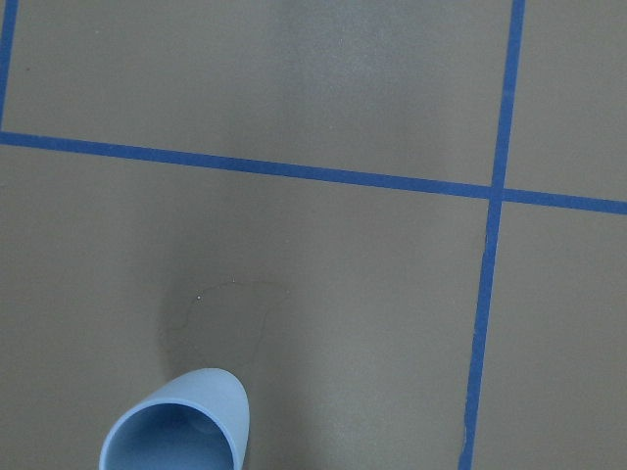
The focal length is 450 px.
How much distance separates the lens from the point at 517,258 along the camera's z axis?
36.1 cm

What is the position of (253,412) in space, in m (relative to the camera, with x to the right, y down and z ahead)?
(-0.049, 0.144, 0.363)

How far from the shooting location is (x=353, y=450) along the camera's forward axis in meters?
0.36

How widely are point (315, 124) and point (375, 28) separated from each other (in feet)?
0.30

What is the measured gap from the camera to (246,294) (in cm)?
36.2

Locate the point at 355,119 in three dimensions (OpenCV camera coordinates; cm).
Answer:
(3.3, -9.1, 36.2)

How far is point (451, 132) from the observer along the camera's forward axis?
0.36 metres

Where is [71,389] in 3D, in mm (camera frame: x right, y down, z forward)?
(-195, 125, 362)

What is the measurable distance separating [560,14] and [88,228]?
41.6cm

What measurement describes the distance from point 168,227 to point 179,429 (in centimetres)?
15.8

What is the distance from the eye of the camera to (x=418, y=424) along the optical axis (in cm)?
36.2

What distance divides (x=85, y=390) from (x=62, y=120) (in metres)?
0.22

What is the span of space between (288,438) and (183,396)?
0.14m

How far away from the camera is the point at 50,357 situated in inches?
14.27

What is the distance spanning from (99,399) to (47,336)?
6.6cm

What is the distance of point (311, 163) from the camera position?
0.36 meters

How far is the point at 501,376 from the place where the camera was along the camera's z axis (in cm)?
36.2

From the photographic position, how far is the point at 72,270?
362mm
